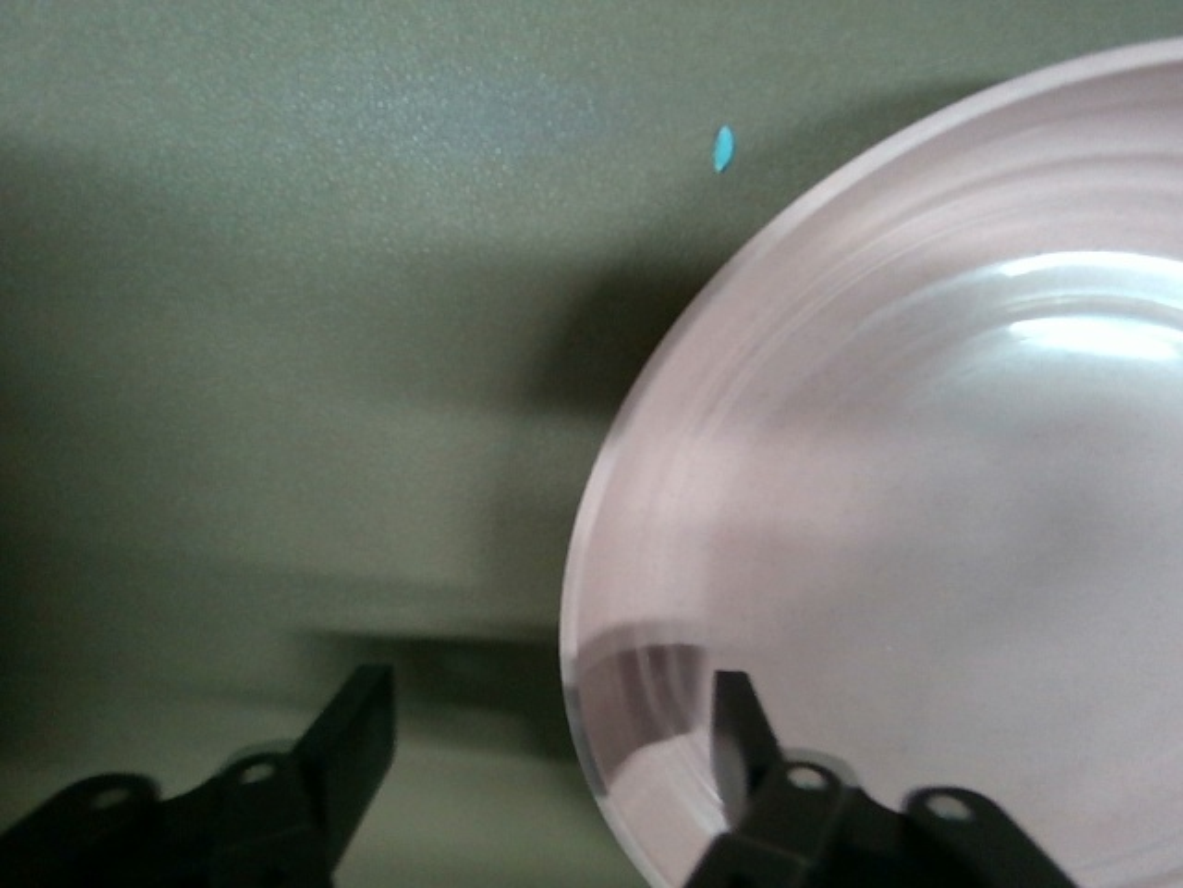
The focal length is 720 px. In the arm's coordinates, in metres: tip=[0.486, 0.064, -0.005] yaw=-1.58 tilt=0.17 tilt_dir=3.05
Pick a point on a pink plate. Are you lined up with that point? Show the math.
Pink plate: pixel (884, 489)
Going straight down, the gripper lands at: (552, 719)
Offset right in the picture ≈ 0.070 m
Offset up in the picture ≈ 0.056 m
Picture right, in the arm's axes = (cos(yaw), sin(yaw)) = (cos(-1.58), sin(-1.58)) = (-0.009, -1.000)
Picture up, in the arm's axes = (-sin(yaw), cos(yaw)) = (1.000, -0.009)
Move = offset right · picture right + offset up · picture up = 0.070 · (-0.009, -1.000) + 0.056 · (1.000, -0.009) = (0.055, -0.071) m
Goal = tip + move = (0.486, 0.064) + (0.055, -0.071) = (0.541, -0.007) m
Length of the move = √(0.055² + (-0.071)²) = 0.090 m
Lined up (within 0.02 m)? 0.090 ≥ 0.02, so no
